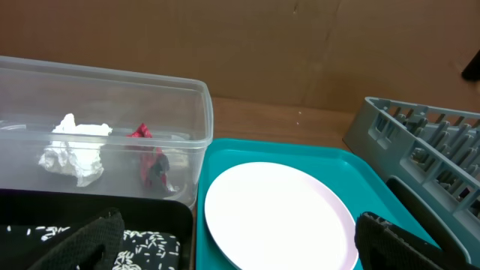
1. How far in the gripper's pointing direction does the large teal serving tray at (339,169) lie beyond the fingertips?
Looks like 29.5 centimetres.
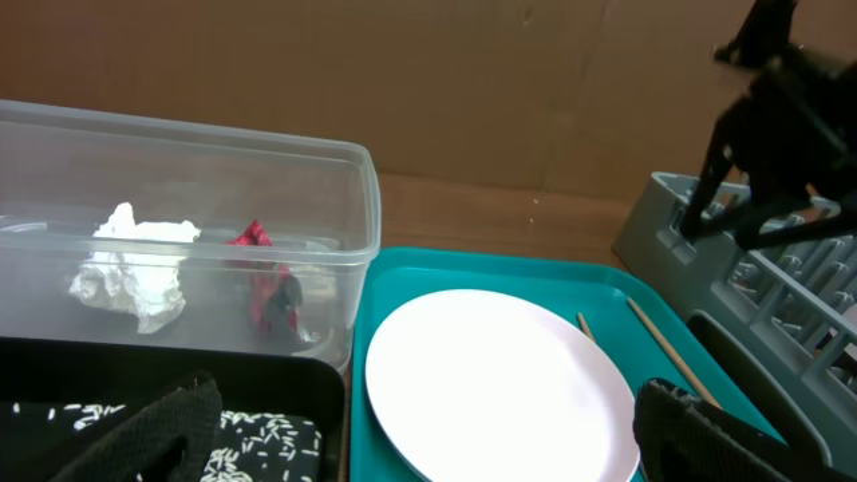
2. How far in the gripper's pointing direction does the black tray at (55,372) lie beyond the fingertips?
Looks like 10.9 centimetres.
